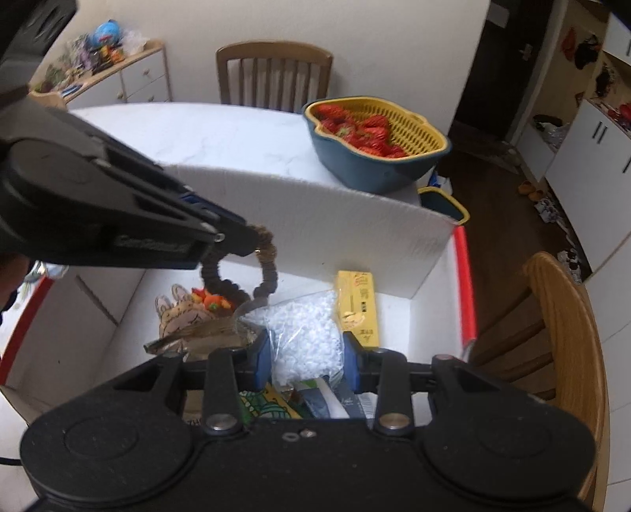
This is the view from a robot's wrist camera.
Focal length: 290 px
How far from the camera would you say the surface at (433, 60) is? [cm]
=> ~83.5 cm
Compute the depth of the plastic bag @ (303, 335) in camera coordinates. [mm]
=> ~145 mm
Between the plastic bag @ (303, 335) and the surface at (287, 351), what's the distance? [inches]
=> ~0.5 in
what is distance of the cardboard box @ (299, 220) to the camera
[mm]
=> ~231 mm
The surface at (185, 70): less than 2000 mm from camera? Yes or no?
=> Yes
